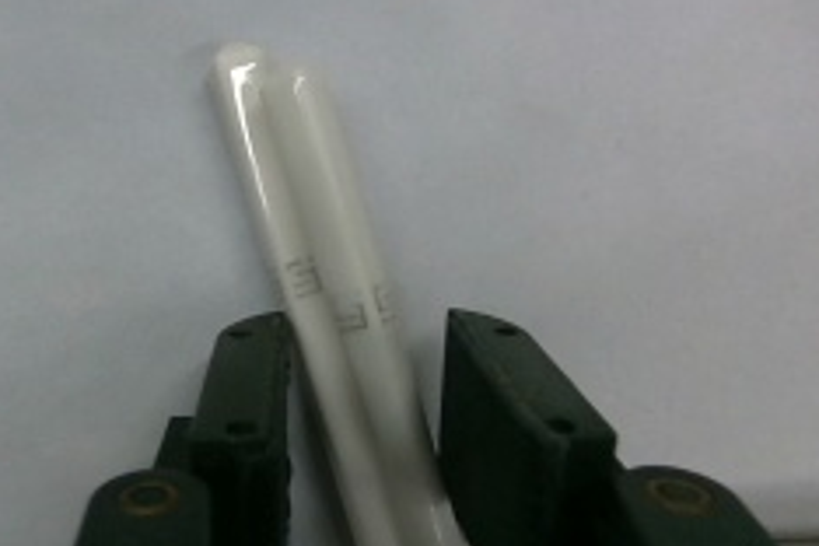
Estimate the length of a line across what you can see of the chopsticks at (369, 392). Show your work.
True size ~ 1.2 cm
Endpoints: (321, 407), (411, 379)
Size in the image = sqrt((411 - 321)**2 + (407 - 379)**2) = 94 px
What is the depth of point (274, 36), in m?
0.109
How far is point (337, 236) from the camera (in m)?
0.109
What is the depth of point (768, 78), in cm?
12.1
